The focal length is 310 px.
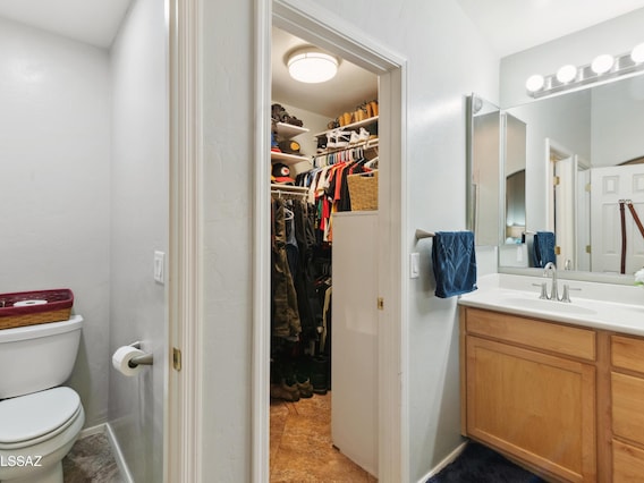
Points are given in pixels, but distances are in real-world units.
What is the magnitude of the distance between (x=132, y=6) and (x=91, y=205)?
3.70 feet

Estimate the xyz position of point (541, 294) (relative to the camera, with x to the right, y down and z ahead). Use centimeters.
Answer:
(131, 32, 193)

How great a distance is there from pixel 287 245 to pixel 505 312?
4.95 feet

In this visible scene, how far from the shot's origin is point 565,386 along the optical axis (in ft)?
4.84

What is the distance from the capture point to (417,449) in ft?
4.96

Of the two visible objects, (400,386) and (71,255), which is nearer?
(400,386)

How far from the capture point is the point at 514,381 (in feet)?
5.31

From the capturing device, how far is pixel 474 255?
1.74 m

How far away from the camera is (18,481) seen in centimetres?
127

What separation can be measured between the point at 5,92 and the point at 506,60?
3129 millimetres

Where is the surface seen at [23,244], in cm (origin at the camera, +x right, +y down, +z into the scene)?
(-169, 2, 167)

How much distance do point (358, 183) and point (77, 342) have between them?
6.10ft

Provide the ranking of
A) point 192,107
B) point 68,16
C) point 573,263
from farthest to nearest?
point 573,263, point 68,16, point 192,107

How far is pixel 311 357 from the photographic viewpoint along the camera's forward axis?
2.60 metres

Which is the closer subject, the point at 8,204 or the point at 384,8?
the point at 384,8

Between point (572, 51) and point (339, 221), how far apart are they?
1.84 metres

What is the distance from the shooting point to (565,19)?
6.22 feet

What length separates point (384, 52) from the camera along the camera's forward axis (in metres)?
1.32

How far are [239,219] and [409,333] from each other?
39.8 inches

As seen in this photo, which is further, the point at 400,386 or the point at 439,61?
the point at 439,61

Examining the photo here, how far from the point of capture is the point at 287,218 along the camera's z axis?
2.52 metres

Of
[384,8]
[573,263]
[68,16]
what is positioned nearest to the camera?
[384,8]

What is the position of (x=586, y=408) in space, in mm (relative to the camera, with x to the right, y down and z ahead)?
(1152, 730, 1414)
